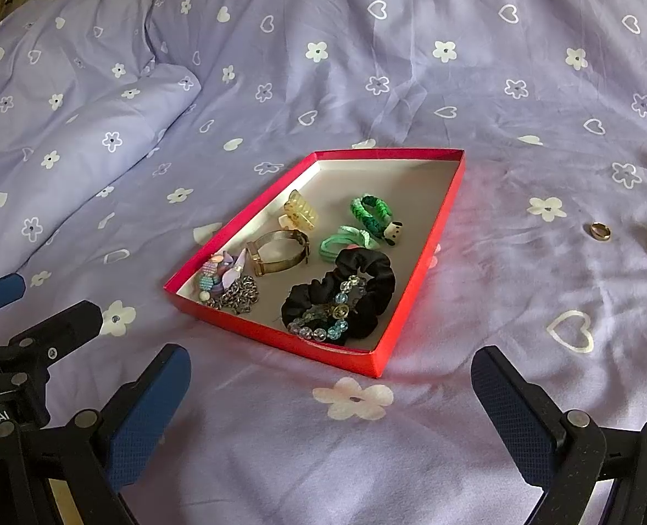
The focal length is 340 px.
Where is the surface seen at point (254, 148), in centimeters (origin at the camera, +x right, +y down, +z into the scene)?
(-11.6, -19.0, 53.7)

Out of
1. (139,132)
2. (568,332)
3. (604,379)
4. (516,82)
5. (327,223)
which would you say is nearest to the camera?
(604,379)

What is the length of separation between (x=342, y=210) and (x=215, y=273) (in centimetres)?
15.1

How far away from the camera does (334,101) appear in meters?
0.545

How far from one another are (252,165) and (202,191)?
0.280 ft

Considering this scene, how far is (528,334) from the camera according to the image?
0.186 m

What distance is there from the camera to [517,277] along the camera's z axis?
227 mm

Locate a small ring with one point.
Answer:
(600, 231)

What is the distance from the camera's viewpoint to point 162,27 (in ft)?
2.162

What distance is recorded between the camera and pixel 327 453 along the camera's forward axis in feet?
0.460

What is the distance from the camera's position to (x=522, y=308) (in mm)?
205

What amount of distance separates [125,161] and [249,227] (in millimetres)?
440

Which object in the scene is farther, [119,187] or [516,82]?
[119,187]

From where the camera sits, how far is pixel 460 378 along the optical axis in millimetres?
176

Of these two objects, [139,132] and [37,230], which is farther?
[139,132]

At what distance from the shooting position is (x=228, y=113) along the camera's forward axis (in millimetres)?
642

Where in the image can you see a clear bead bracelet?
(321, 325)

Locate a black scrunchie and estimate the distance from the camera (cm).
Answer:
[378,297], 22.0 cm

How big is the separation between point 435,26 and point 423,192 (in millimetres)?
364

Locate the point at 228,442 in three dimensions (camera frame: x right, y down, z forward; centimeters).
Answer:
(-4.9, 9.4, 15.3)
